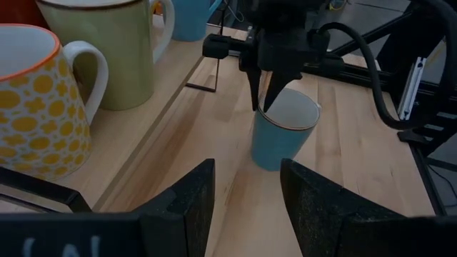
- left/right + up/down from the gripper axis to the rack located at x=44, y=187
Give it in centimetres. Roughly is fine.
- It's 14 cm left and 4 cm down in the gripper's frame.
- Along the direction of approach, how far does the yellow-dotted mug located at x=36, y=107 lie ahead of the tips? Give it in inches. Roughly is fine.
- It's 2 in.
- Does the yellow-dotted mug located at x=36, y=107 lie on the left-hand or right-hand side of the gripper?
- The answer is left.
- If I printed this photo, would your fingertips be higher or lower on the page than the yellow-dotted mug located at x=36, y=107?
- In the photo, the fingertips appear lower than the yellow-dotted mug located at x=36, y=107.
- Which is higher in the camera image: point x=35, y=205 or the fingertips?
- The fingertips are higher in the camera image.
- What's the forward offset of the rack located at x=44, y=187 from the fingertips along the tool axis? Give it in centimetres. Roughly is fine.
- Around 4 cm to go.
